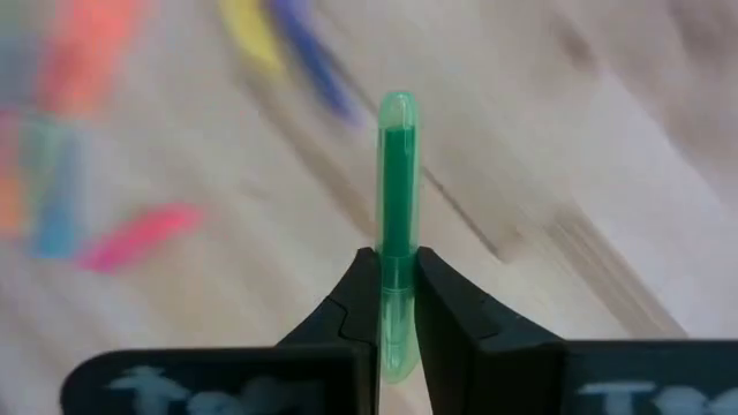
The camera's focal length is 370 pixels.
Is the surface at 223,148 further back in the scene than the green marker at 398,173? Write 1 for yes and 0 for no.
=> 1
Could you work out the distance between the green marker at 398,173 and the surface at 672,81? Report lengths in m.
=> That's roughly 0.138 m.
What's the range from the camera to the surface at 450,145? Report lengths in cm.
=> 17.6 cm.
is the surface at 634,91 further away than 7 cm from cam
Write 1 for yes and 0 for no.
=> 1
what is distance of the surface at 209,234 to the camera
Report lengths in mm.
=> The surface at 209,234 sits about 214 mm away.
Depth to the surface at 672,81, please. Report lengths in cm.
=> Maybe 15.2 cm.
